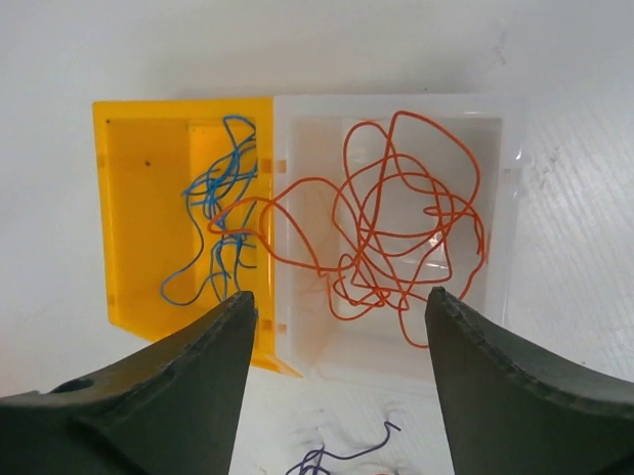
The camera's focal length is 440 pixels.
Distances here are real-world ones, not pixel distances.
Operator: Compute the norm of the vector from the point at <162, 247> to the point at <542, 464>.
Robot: Around 30.7 cm.
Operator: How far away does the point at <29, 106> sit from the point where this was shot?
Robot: Roughly 40.1 cm.
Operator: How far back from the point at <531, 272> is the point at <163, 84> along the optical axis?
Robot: Around 8.0 cm, I think.
